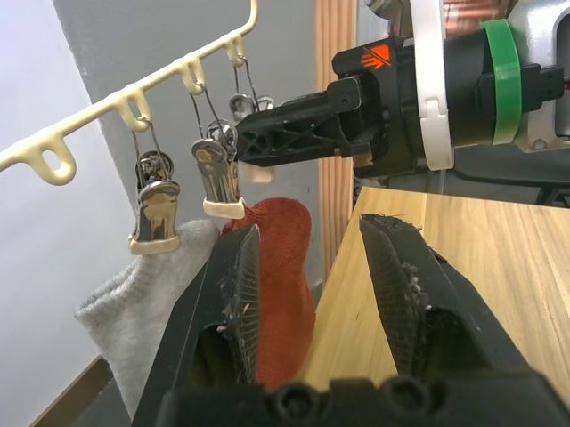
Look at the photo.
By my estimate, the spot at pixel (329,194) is 49 centimeters from the camera.
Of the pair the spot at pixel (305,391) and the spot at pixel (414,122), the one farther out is the spot at pixel (414,122).
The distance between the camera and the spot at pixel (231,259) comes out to 8 centimeters.
